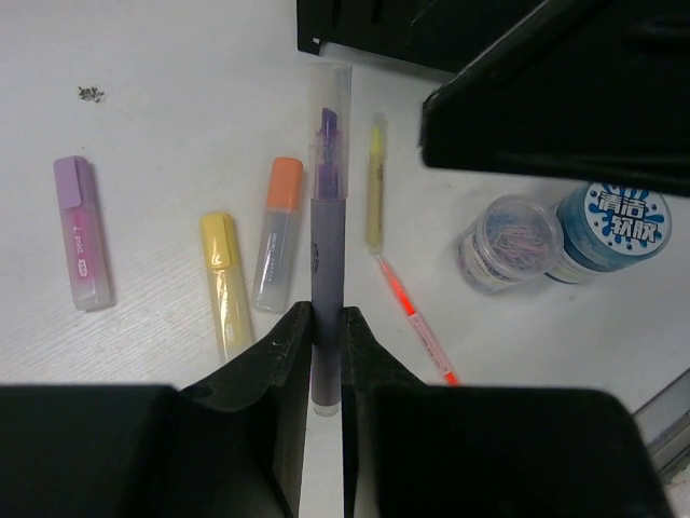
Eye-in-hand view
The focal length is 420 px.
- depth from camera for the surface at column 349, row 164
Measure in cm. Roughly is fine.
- Estimated at 34 cm.
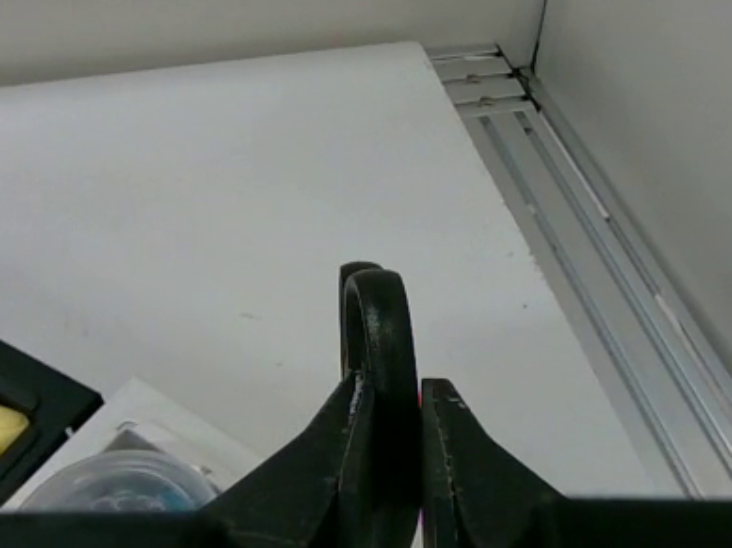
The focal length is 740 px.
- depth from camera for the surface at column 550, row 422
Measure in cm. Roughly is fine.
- Estimated at 38 cm.
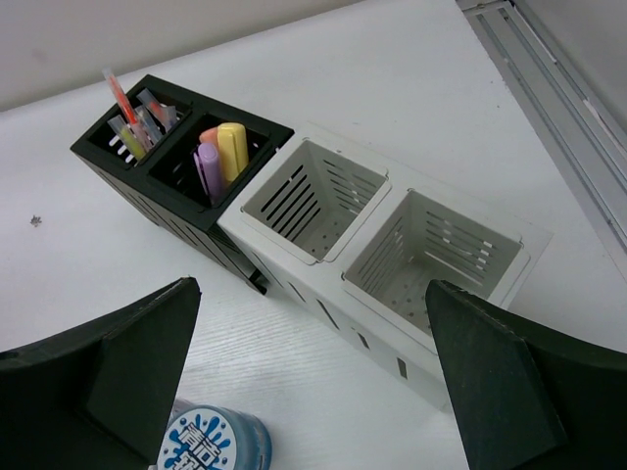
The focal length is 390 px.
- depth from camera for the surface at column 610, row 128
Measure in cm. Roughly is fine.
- Estimated at 41 cm.
